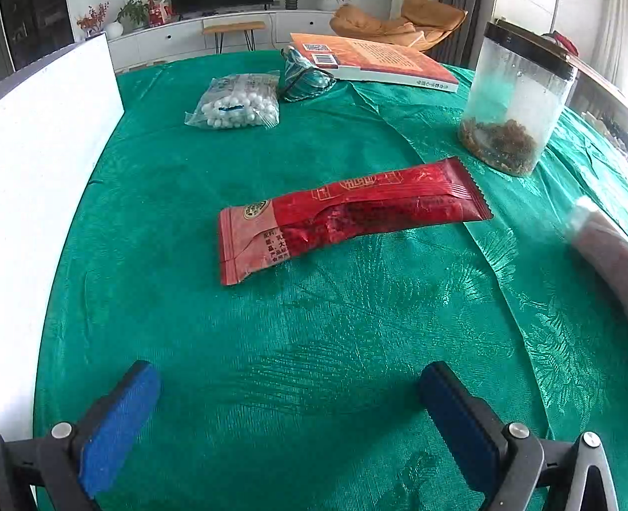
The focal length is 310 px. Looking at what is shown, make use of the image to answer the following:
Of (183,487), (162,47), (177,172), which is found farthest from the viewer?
(162,47)

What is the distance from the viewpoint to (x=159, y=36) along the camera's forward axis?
71.98 inches

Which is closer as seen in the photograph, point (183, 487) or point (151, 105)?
point (183, 487)

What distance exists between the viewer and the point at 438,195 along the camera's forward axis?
13.2cm

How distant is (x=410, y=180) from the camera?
0.442 feet

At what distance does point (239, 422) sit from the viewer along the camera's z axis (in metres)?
0.095

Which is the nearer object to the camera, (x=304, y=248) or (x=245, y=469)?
(x=245, y=469)

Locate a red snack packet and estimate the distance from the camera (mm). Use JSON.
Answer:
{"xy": [350, 217], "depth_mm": 129}

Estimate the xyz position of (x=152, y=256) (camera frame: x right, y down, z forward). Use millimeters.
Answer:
(-80, 0, 139)

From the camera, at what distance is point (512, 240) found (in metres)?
0.166

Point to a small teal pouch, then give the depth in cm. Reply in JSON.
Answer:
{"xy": [303, 78], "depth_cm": 24.8}

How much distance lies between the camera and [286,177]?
7.22 inches

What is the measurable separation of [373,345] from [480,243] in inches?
3.72

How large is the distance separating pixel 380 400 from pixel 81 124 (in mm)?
256

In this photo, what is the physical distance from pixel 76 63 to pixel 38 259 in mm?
150

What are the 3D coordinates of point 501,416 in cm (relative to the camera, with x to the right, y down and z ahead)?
(8.2, 6.5, 10.0)

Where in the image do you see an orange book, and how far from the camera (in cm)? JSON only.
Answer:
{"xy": [373, 60], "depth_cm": 31.9}

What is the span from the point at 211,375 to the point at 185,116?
231mm

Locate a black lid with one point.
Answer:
(532, 49)

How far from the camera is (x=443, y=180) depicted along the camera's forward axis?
0.452 ft

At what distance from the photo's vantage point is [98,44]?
0.580 ft
